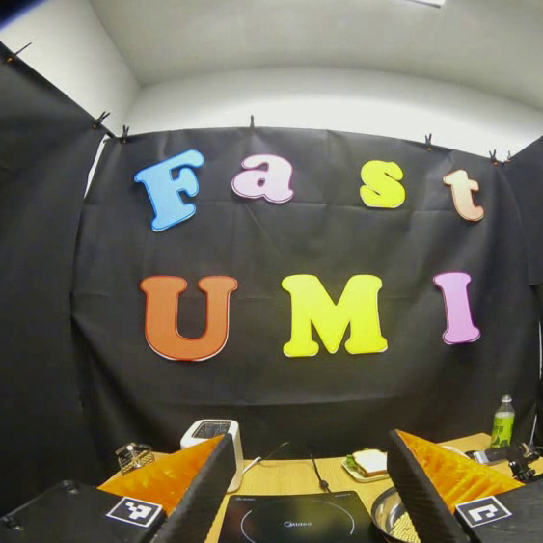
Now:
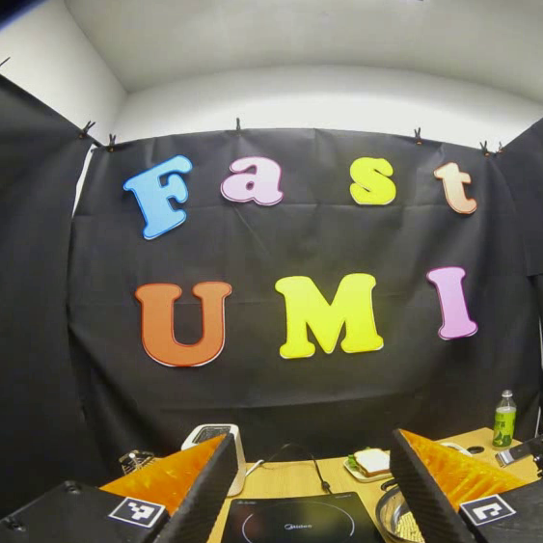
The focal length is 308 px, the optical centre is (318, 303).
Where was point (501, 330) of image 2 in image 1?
[503, 337]
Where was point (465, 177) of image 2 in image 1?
[473, 185]
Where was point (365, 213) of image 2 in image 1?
[373, 215]
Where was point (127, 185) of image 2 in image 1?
[138, 177]
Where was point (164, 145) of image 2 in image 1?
[177, 138]
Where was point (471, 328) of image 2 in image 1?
[474, 334]
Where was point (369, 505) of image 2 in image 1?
[368, 505]
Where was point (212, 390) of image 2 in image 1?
[213, 385]
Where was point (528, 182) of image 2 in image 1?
[534, 192]
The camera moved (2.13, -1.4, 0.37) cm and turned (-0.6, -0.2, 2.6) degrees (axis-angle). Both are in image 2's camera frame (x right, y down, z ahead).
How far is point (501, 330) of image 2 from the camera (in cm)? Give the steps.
Same point in image 1: (503, 337)
Lens distortion: too large to triangulate
Depth ~ 101.3 cm
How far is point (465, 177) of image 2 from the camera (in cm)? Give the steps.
Same point in image 1: (473, 185)
Lens distortion: too large to triangulate
Depth ~ 114.2 cm
